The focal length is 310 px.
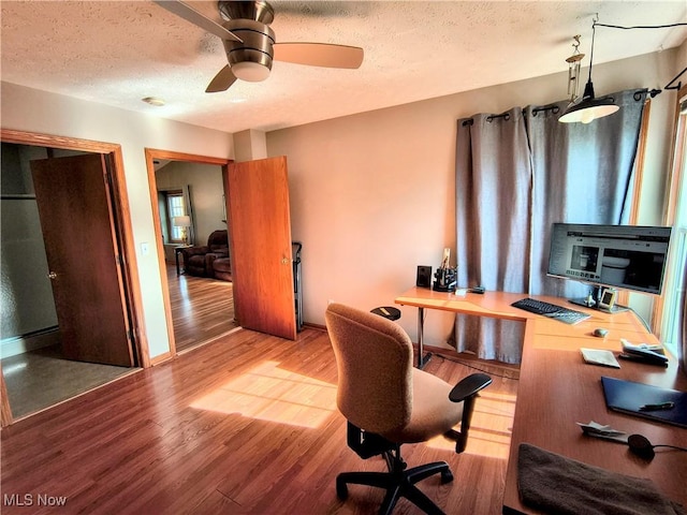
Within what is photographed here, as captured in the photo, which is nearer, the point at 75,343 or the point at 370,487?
the point at 370,487

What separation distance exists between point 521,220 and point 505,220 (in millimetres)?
125

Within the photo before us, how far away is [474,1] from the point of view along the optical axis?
1461 millimetres

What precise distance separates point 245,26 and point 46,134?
200 centimetres

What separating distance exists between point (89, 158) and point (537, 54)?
3575 millimetres

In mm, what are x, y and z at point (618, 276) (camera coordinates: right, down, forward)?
(1690, 115, 1931)

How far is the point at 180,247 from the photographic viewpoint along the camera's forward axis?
25.0 ft

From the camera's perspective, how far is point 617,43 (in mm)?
1922

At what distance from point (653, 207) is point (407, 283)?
6.17ft

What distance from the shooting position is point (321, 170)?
3.52 meters

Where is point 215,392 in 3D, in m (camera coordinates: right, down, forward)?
(-1.06, 1.11, 2.59)

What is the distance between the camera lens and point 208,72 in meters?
2.10

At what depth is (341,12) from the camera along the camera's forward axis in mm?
1514

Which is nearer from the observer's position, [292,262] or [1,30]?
[1,30]

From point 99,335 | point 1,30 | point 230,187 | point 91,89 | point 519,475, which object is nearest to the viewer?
point 519,475

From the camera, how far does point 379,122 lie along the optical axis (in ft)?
10.1

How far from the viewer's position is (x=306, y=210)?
3.74 meters

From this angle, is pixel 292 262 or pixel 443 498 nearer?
pixel 443 498

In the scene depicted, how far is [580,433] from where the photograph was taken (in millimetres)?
979

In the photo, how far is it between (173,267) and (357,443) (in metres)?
7.88

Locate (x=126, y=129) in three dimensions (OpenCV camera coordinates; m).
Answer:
(-1.92, -1.13, 2.77)

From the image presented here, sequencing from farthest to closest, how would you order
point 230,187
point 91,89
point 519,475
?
point 230,187, point 91,89, point 519,475

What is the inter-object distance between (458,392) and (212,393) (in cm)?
211
